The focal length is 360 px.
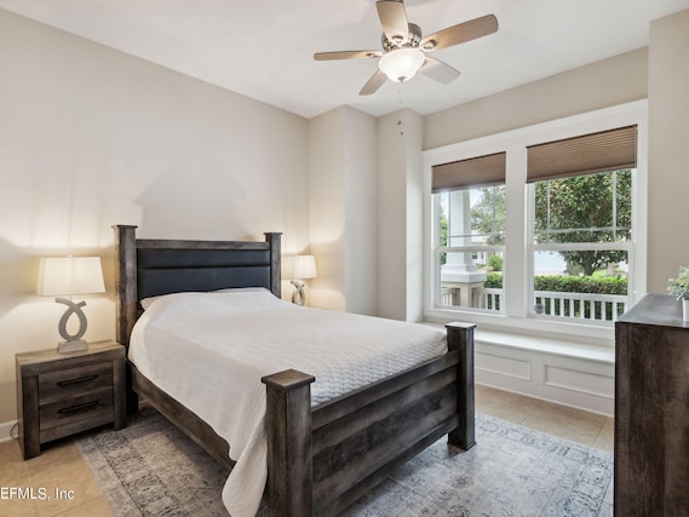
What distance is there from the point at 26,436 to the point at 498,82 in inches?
183

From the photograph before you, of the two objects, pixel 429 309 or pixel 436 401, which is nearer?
pixel 436 401

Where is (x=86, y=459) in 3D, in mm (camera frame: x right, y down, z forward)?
(-1582, 1230, 2159)

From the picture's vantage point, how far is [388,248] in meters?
4.40

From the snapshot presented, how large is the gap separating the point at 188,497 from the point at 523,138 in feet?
13.1

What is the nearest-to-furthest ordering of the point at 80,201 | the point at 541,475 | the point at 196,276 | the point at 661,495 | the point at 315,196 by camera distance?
the point at 661,495 → the point at 541,475 → the point at 80,201 → the point at 196,276 → the point at 315,196

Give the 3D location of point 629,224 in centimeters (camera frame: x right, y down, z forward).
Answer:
(244, -29, 325)

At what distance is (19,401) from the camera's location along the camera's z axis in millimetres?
2164

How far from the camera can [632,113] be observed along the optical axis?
3.12 meters

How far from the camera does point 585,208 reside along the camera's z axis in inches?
137

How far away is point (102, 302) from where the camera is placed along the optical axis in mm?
2813

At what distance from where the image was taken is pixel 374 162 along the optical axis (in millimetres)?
4479

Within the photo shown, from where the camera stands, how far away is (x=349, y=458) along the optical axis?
64.0 inches

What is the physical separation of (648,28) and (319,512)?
380cm

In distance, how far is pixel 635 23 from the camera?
2.73 metres

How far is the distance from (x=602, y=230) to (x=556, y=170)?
0.69 m

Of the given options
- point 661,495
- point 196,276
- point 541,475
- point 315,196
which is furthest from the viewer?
point 315,196

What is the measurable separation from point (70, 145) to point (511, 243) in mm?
4006

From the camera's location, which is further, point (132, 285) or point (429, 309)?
point (429, 309)

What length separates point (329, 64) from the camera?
126 inches

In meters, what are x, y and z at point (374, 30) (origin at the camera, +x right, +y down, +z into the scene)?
(0.22, -1.68, 2.69)

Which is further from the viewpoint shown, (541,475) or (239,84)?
(239,84)

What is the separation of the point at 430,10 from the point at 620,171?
7.19ft
